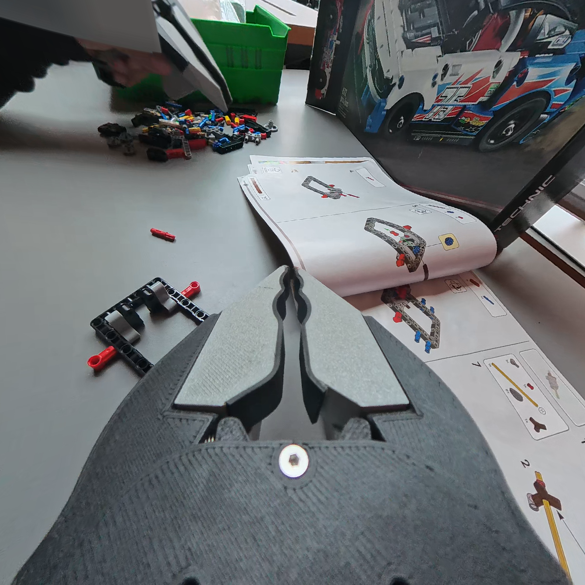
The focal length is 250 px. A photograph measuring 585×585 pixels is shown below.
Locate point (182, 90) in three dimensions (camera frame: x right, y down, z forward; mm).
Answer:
(-139, -256, 310)

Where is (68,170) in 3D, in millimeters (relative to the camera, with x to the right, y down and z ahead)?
(-252, -137, 276)

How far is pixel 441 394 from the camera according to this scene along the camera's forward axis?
2.65 inches

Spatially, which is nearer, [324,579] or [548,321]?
[324,579]

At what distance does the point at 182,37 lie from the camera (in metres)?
0.291

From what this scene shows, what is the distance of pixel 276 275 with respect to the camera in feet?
0.401

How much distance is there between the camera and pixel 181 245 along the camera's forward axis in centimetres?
23.1

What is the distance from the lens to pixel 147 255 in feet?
0.719

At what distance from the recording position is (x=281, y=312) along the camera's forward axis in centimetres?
12.2

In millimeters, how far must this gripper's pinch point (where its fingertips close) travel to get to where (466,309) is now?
173

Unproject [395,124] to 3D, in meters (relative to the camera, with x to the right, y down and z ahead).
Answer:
(0.142, -0.231, 0.338)

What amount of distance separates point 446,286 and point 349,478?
234mm

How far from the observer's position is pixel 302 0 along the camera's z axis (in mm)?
2836

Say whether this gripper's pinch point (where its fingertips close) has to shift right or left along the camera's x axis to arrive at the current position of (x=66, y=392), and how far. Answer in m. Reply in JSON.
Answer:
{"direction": "left", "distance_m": 0.137}

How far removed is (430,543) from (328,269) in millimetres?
156

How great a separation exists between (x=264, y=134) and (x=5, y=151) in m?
0.313

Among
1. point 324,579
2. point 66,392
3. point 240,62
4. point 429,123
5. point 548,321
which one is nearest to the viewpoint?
point 324,579

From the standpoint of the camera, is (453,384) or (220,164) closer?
(453,384)

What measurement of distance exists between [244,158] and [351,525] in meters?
0.380

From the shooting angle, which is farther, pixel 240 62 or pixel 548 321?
pixel 240 62

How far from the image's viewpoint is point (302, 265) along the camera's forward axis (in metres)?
0.180

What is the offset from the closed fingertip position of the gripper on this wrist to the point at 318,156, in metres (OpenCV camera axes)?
(0.040, -0.191, 0.216)

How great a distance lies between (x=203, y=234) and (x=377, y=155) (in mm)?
302

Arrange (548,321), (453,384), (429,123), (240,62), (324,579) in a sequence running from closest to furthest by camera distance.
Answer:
(324,579), (453,384), (548,321), (429,123), (240,62)

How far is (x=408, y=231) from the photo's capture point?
8.41 inches

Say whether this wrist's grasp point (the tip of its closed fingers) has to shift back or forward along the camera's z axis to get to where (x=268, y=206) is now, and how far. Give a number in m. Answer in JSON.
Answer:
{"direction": "forward", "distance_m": 0.106}

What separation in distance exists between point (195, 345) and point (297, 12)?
104.7 centimetres
